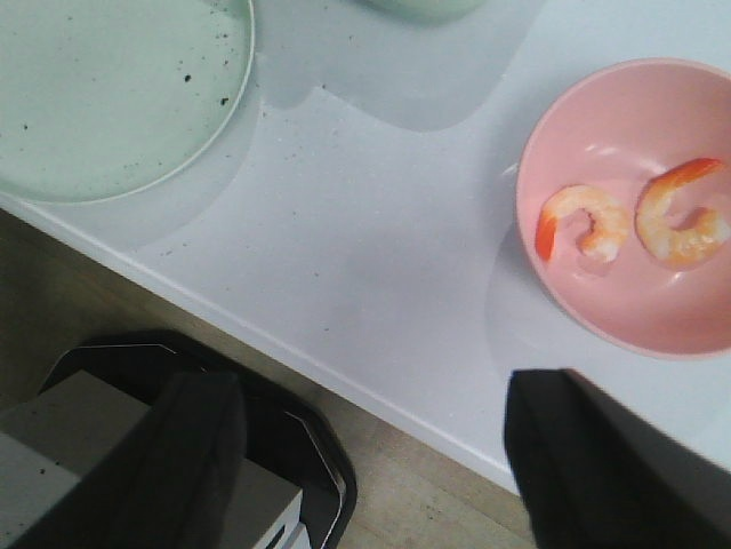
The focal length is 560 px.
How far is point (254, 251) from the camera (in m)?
0.291
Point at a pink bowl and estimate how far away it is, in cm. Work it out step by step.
Location: (643, 117)
Edges: (623, 63), (623, 345)
Apparent size = 345 - 63 = 282 px
Physical size: about 12.3 cm
Distance = focal length * physical size / apparent size = 560 * 12.3 / 282 = 24.4 cm
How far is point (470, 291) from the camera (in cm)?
28.9
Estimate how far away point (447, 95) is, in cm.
30.8
